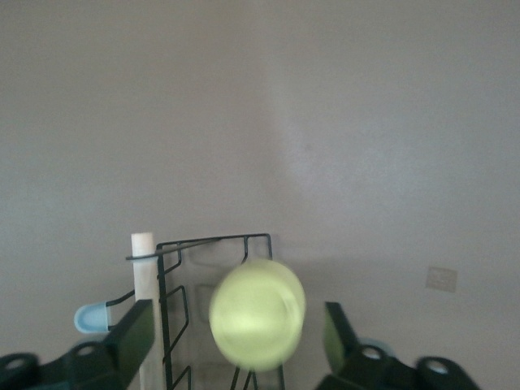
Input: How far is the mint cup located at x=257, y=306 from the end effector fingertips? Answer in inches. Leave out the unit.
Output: 1.7
